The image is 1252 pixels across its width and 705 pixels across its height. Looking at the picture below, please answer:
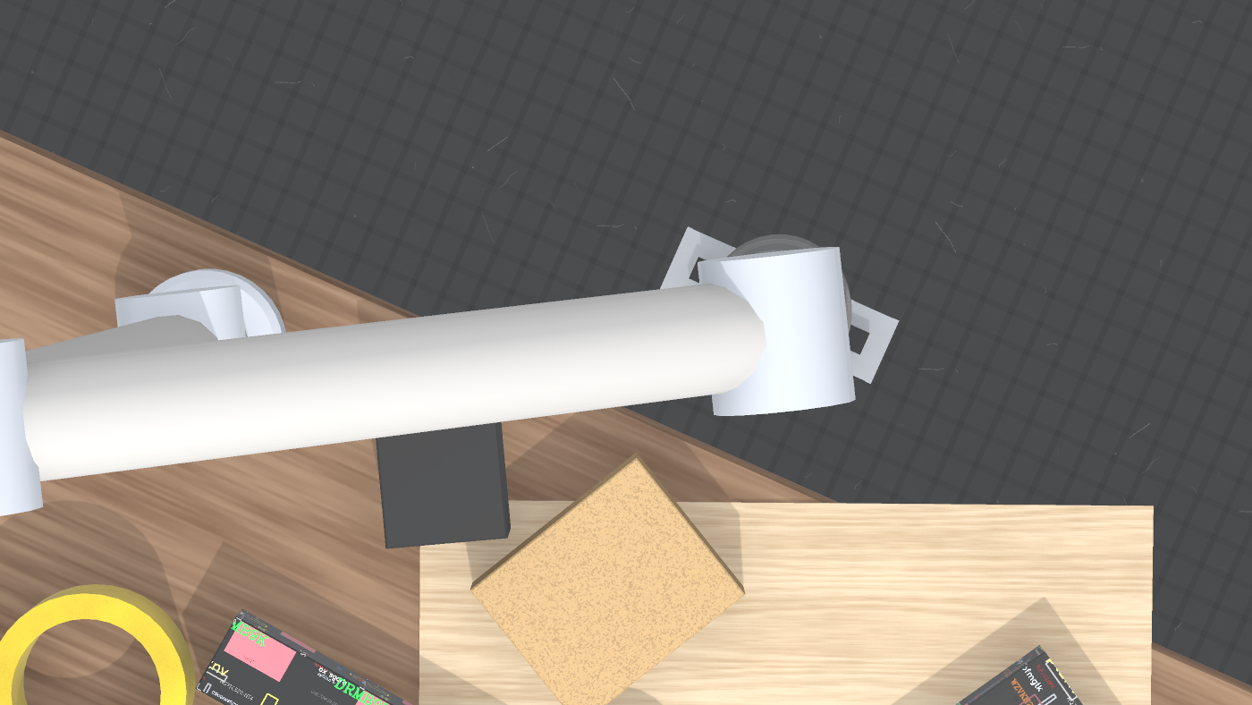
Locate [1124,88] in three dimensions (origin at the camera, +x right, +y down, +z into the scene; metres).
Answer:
(0.347, -0.184, 3.279)

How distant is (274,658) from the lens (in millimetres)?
2396

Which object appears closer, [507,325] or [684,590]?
[507,325]

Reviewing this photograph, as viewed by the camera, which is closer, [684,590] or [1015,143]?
[684,590]

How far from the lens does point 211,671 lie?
94.34 inches

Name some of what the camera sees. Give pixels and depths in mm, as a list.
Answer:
- cube (444, 486): 2368 mm

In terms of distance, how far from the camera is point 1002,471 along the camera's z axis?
329.3 cm

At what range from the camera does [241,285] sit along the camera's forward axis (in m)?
2.393

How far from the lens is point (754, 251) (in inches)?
83.42

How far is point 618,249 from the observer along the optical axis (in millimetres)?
3286

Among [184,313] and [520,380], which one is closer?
[520,380]

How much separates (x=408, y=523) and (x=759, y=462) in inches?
37.24

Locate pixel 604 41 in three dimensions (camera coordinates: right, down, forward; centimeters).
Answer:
(-1.5, -21.6, 327.8)

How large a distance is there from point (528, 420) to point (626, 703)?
155 mm

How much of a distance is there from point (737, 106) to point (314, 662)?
97.3 centimetres

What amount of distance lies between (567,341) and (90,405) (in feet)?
0.708

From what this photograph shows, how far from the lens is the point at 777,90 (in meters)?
3.280

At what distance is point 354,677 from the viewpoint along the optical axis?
2.414 metres
